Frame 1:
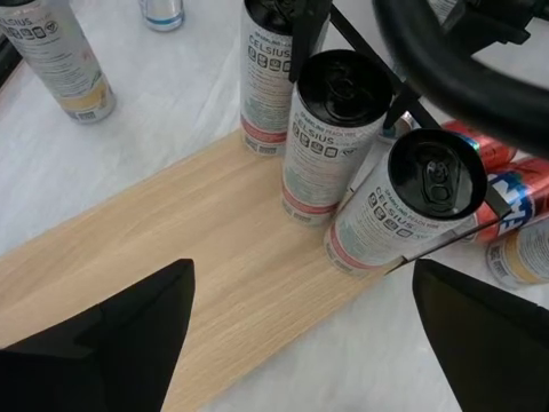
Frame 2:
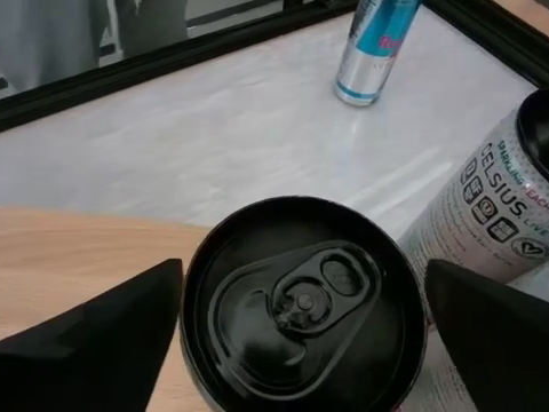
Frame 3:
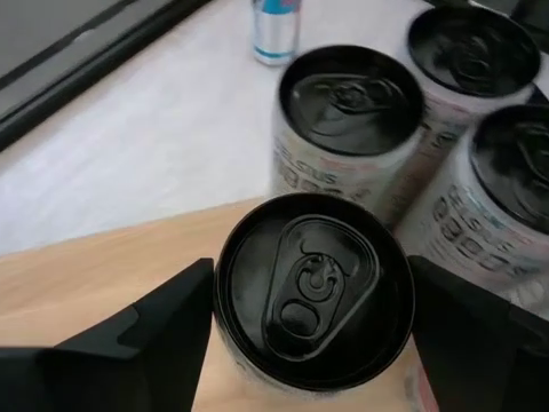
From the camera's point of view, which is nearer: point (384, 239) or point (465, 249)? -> Point (384, 239) is closer.
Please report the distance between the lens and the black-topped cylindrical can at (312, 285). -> 98 mm, roughly.
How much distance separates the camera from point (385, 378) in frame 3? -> It's 230 mm away.
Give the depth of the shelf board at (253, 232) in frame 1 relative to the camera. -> I'd estimate 335 mm.
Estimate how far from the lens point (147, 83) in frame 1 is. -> It's roughly 435 mm from the lens.
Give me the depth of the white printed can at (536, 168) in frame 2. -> Approximately 112 mm.
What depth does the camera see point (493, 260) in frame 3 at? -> The camera is 129 mm from point (493, 260) in frame 3.
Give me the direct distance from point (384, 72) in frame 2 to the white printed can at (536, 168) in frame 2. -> About 285 mm, straight-line.
